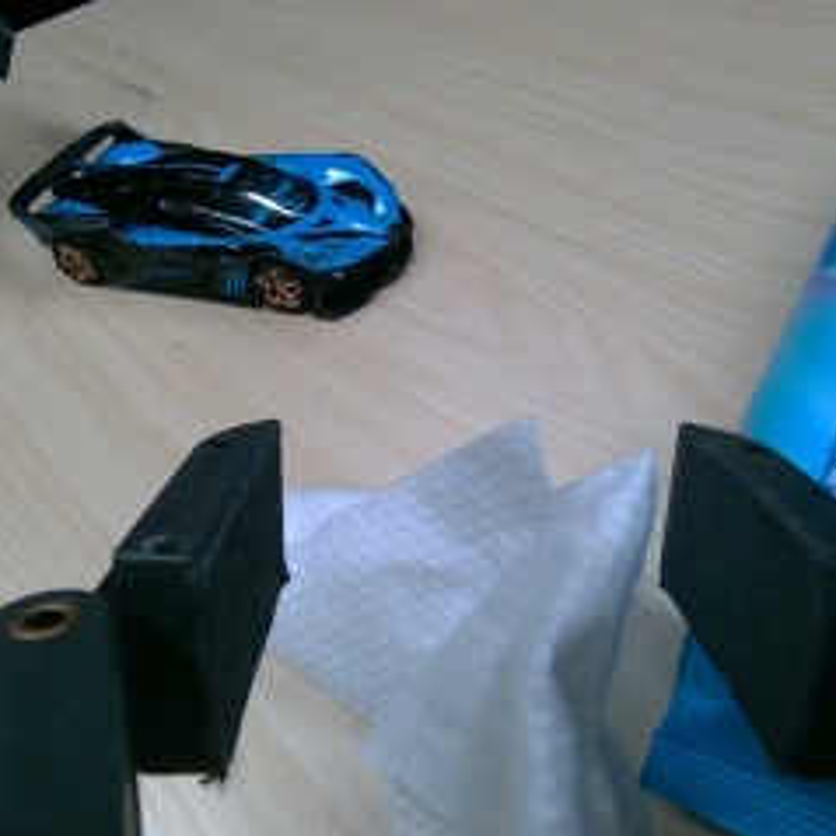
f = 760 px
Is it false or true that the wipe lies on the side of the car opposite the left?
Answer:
True.
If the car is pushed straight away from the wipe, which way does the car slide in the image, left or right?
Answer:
Left.
